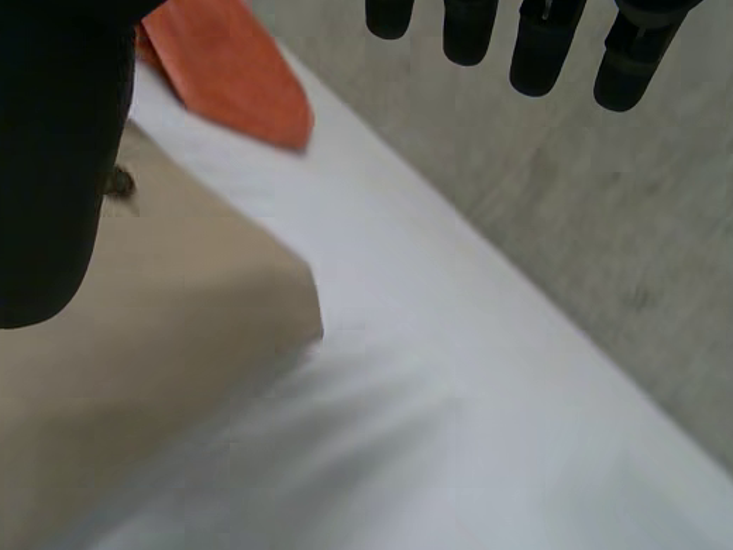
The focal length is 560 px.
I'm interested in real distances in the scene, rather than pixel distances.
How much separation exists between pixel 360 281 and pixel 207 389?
0.569 ft

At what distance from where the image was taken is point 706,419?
1.913 feet

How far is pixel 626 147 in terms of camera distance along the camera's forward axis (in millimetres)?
606

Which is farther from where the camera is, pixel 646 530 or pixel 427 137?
pixel 427 137

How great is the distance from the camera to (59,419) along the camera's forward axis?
0.192 metres

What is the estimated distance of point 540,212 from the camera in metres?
0.666

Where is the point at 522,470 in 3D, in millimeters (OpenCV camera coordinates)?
(94, 118, 333)

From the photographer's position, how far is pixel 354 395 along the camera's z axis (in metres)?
0.299

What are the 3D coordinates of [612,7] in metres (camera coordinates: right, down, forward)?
(0.265, -0.288, 0.600)

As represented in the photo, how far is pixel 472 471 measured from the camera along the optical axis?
30.7 centimetres

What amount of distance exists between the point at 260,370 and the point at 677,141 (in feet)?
1.699

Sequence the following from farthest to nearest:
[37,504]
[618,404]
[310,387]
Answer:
[618,404] > [310,387] > [37,504]

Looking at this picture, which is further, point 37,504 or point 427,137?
point 427,137

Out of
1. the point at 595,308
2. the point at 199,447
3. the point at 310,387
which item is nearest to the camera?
the point at 199,447

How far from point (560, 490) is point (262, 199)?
279 millimetres

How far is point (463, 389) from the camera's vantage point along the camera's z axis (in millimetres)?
365

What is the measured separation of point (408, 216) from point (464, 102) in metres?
0.245

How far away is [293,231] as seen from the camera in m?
0.397

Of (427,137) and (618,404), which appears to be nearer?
(618,404)

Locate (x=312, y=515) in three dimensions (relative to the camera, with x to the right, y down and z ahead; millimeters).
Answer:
(-23, 100, 228)

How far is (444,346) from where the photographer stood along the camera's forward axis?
0.394m

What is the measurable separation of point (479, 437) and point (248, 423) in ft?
0.501

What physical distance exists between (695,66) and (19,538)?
0.658 m
